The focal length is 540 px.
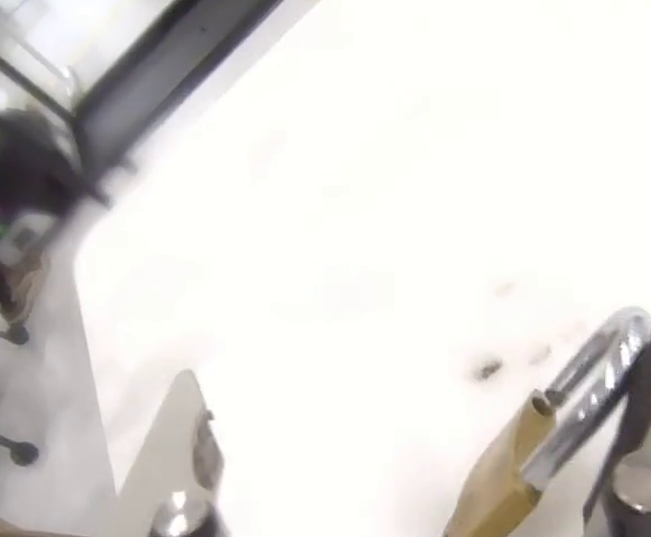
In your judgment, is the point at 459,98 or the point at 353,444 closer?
the point at 353,444

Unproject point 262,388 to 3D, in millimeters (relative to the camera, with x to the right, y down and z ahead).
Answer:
(-29, 55, 247)

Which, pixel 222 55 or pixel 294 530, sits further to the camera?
pixel 222 55

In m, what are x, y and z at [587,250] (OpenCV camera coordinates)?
(0.093, -0.007, 0.186)

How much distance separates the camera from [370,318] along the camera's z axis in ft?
0.76

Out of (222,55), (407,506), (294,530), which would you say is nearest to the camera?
(407,506)

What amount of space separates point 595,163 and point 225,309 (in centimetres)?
19.1

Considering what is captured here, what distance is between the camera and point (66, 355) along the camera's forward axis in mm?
1523

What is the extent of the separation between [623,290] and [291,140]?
0.746ft

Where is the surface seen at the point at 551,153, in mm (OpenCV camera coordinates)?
(92, -48, 221)

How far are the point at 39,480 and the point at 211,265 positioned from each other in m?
1.24

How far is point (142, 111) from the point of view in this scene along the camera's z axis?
1.08 metres

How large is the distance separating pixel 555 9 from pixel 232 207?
204 mm

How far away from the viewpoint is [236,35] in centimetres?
106.4

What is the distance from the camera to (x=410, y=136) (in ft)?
0.92

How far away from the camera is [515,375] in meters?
0.18

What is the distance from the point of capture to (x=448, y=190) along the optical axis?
0.801 feet

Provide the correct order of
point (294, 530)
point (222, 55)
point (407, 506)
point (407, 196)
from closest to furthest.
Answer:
point (407, 506)
point (294, 530)
point (407, 196)
point (222, 55)

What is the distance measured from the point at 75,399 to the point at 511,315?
4.647 feet

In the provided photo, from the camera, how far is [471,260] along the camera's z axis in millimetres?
215

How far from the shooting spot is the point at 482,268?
0.21m

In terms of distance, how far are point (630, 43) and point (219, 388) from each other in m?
0.24

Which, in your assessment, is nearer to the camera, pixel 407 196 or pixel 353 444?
pixel 353 444
